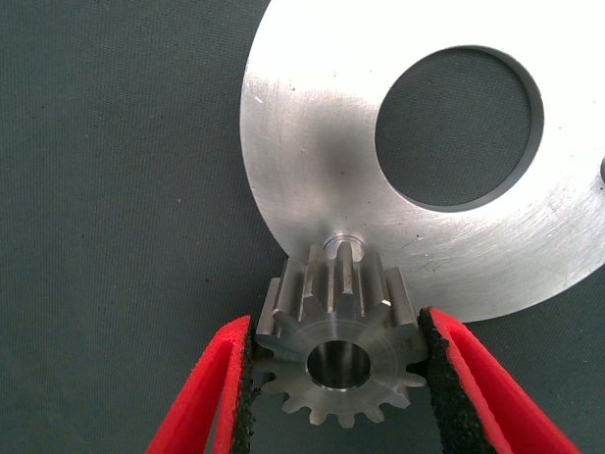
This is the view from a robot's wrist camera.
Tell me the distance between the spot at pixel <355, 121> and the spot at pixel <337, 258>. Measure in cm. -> 4.6 cm.
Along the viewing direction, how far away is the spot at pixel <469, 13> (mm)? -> 105 mm.
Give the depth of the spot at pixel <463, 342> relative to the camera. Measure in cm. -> 7.9 cm.
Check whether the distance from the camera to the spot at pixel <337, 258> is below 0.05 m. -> No.
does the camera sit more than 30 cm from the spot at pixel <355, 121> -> No.
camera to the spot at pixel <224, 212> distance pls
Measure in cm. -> 13.8 cm.
